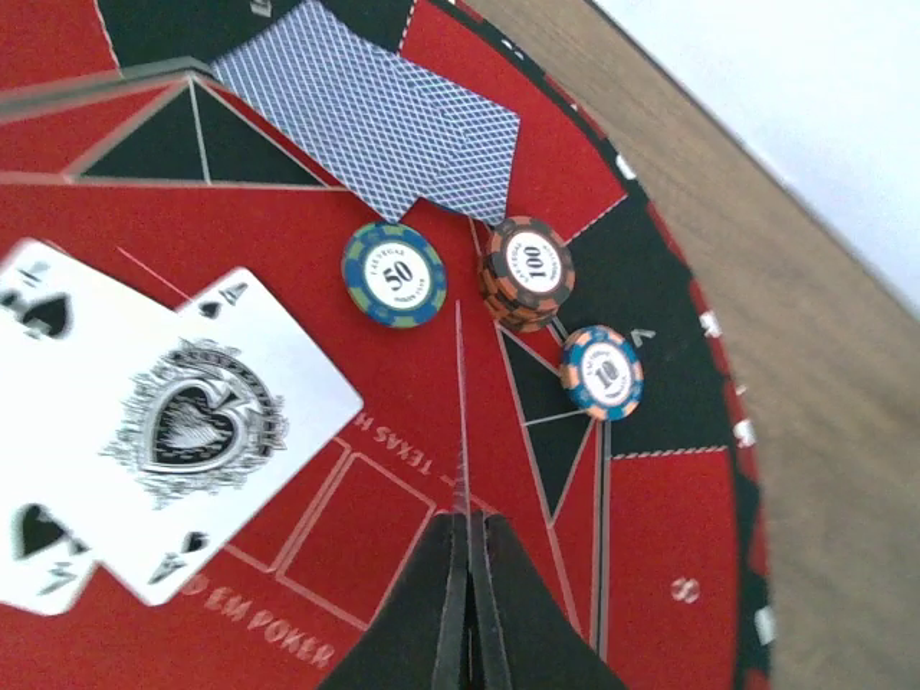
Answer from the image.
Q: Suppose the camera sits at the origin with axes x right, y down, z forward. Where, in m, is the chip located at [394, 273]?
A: [-0.023, -0.026, 0.208]
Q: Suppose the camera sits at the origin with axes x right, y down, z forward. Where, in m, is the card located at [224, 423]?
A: [-0.071, 0.024, 0.170]
